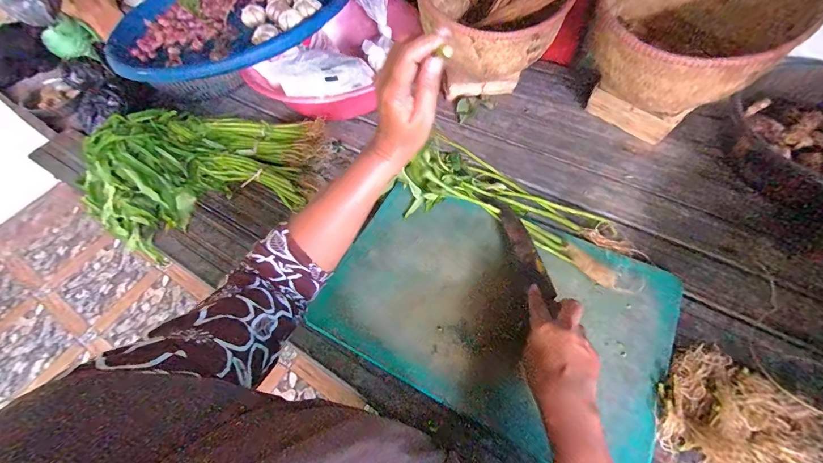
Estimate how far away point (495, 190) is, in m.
0.53
